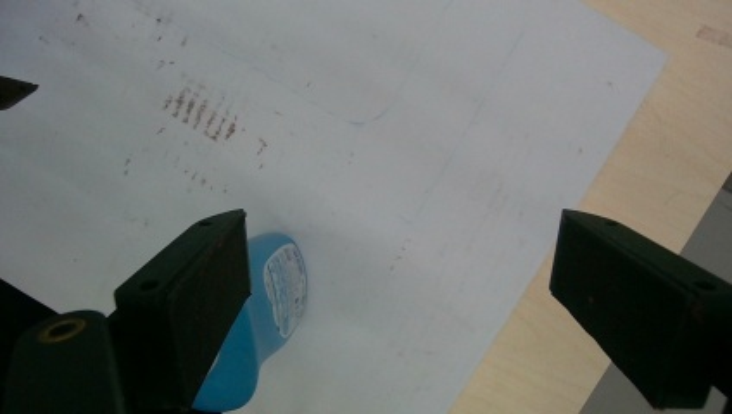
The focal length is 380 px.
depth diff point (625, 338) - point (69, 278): -28.7 centimetres
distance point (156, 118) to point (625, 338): 39.0 centimetres
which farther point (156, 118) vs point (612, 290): Point (156, 118)
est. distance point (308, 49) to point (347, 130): 8.4 centimetres
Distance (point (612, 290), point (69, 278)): 44.5 centimetres
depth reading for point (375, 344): 35.5 centimetres
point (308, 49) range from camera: 34.7 centimetres
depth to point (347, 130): 34.8 centimetres
